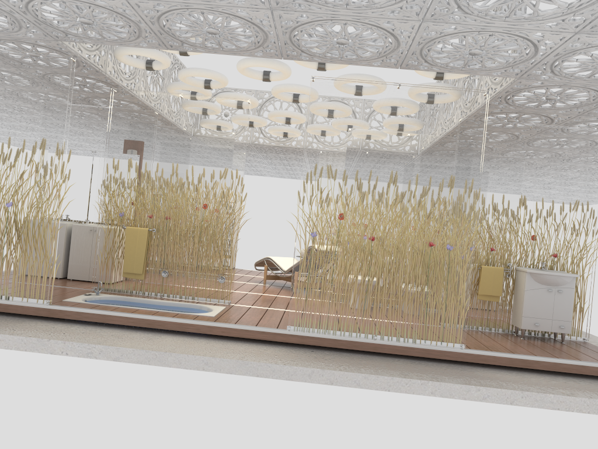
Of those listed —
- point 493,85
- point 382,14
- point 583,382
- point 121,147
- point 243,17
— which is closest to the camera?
point 382,14

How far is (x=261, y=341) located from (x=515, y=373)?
2.56 m

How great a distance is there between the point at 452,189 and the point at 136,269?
12.9ft

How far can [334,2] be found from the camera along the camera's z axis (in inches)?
156

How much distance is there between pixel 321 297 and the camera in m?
5.25

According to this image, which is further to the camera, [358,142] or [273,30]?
[358,142]

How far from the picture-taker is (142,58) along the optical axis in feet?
26.2

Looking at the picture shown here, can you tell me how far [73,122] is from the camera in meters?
7.95

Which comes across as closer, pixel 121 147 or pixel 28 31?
pixel 28 31

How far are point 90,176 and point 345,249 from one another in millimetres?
4628

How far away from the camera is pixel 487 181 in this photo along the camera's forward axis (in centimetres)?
642

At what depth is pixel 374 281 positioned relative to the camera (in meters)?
5.23

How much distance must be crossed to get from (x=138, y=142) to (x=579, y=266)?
5.72m

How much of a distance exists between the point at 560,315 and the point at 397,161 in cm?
281

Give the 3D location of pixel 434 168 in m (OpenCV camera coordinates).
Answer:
(1.37, -0.57, 5.21)

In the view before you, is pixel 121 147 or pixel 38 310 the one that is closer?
pixel 38 310

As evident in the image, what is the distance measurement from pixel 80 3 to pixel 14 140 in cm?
176

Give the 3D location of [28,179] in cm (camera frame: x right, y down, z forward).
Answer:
(-282, -47, 540)

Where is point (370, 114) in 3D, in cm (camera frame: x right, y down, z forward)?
(72, -111, 524)

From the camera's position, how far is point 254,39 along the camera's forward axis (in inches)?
194

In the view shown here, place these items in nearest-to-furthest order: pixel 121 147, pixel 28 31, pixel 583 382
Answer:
pixel 583 382 → pixel 28 31 → pixel 121 147

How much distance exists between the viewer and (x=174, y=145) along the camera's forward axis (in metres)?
6.60

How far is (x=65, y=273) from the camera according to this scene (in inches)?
293
